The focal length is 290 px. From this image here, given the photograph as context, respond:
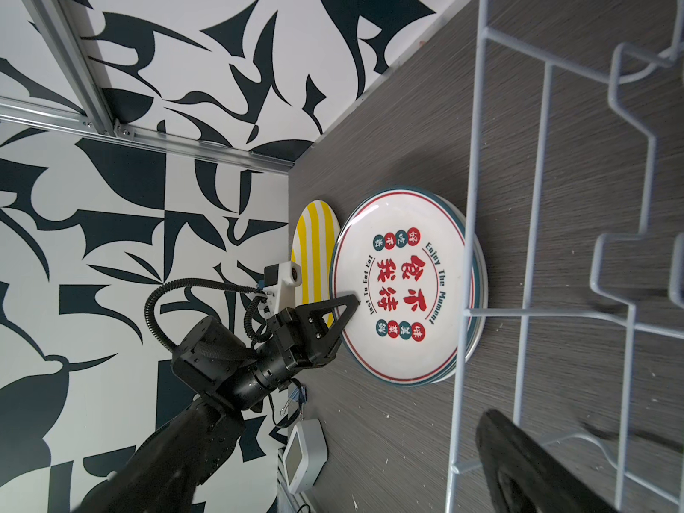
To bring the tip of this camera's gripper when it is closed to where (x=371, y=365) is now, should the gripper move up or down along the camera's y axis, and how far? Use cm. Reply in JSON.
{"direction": "down", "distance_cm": 7.0}

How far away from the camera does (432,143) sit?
0.342m

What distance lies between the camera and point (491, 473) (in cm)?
7.6

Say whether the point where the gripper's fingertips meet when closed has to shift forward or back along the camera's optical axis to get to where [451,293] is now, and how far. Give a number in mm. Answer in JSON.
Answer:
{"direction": "forward", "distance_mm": 180}

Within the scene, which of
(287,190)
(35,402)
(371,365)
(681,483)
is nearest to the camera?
(681,483)

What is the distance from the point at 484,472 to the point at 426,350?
221 mm

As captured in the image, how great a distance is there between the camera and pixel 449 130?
32.0cm

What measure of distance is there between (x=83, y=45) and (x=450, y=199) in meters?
0.563

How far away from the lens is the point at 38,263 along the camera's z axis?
0.583m

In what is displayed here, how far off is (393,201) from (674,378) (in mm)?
243

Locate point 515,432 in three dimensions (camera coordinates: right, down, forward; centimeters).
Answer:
(4.5, 4.2, 7.3)

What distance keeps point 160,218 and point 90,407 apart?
40.0 centimetres

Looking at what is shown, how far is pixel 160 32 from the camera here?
41.1 centimetres

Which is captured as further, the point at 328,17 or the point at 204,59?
the point at 204,59

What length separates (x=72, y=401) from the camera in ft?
1.950

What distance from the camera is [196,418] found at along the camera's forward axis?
8.4cm

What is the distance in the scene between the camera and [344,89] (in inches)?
20.52

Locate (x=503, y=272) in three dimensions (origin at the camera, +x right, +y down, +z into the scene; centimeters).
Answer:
(14.7, 1.4, 25.8)

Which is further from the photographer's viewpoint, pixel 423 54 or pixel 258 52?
pixel 258 52

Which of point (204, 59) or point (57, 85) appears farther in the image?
point (57, 85)

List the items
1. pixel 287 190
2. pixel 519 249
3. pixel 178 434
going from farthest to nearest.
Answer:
1. pixel 287 190
2. pixel 519 249
3. pixel 178 434

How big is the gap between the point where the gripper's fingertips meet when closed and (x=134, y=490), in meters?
0.060

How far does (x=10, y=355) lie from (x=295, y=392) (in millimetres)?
548

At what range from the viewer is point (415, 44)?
1.317 ft

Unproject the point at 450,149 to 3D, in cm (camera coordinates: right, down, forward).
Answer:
(12.1, -11.0, 31.7)

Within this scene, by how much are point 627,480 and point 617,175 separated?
18.5 cm

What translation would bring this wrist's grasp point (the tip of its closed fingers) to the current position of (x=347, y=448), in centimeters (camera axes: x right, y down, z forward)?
(0.4, 25.1, 38.8)
